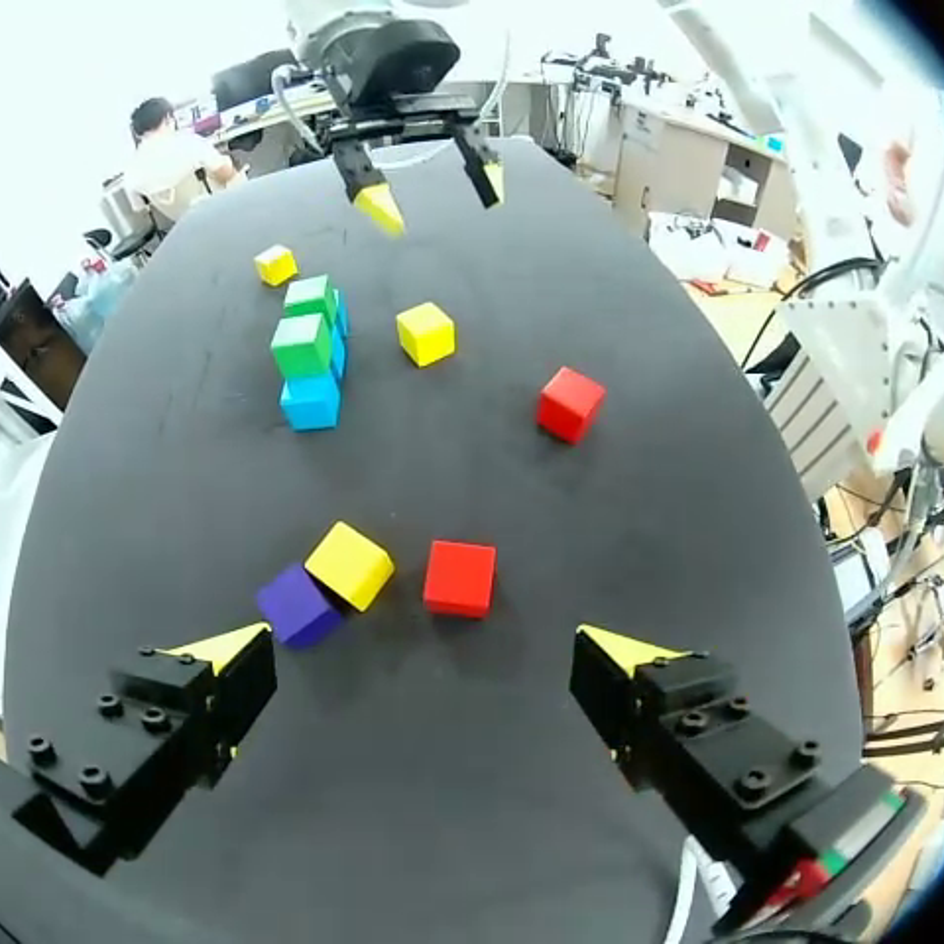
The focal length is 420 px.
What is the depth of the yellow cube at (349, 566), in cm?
21.0
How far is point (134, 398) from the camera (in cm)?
32.3
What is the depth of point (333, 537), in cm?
20.3
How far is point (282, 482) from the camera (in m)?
0.258
